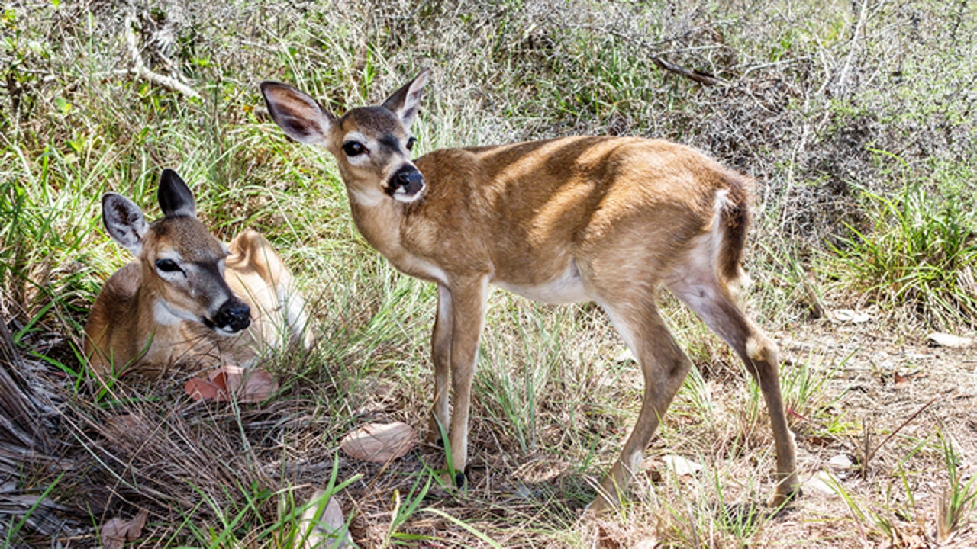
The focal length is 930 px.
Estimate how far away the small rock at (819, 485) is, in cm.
377.6
